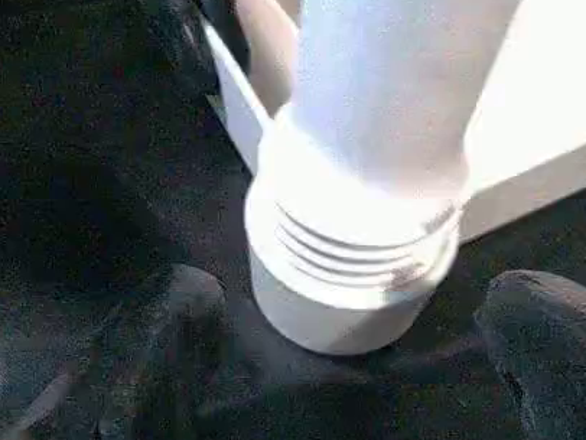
Q1. Of pixel (x=137, y=113) and pixel (x=315, y=385), which has the smaller depth?
A1. pixel (x=315, y=385)

Q2. How far is pixel (x=234, y=224) from me, looking through this camera? In meters, please. Just the number.
A2. 0.210

Q3. Find the depth of pixel (x=293, y=371). In meters, please. Just the number.
A3. 0.181

Q4. Let me know the depth of pixel (x=361, y=390). In meters, please. Just the number.
A4. 0.178

Q5. What's the distance between pixel (x=293, y=371) and pixel (x=315, y=385)? In meters, please. Just the number.
A5. 0.008

Q6. What is the direct line distance between pixel (x=361, y=390) and pixel (x=137, y=113)? In meters, please. Just the number.
A6. 0.143

